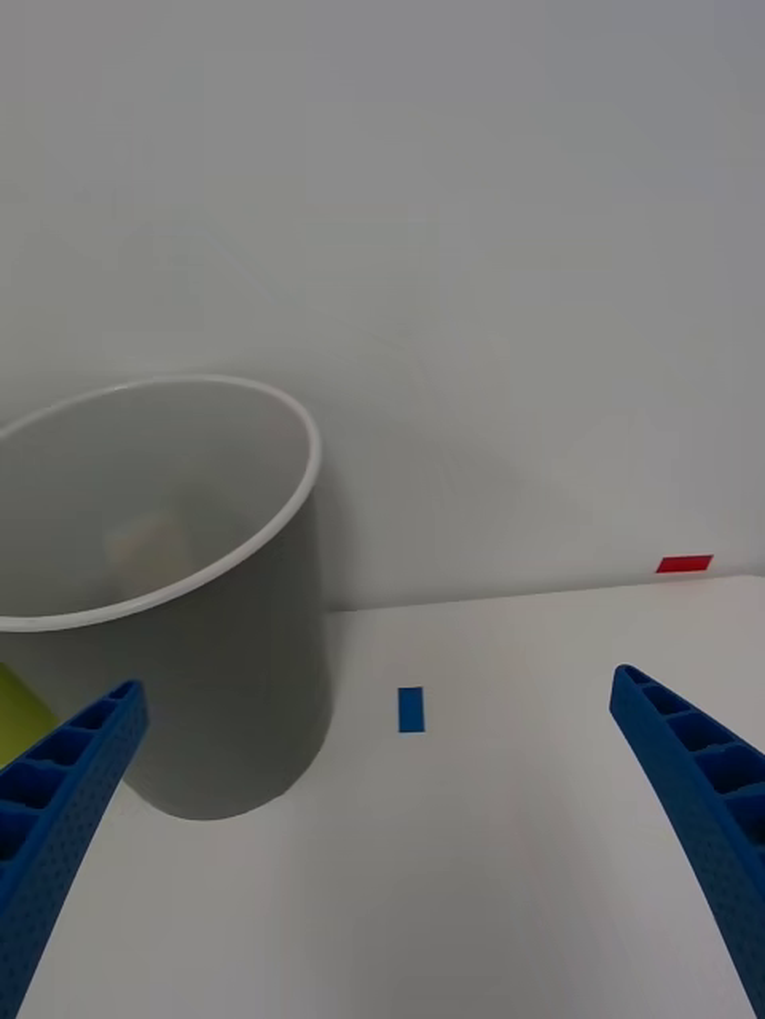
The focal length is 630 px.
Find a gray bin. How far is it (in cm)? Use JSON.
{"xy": [239, 685], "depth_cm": 32.2}
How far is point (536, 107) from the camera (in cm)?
31.4
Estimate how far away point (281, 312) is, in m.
0.38
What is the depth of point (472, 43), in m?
0.30
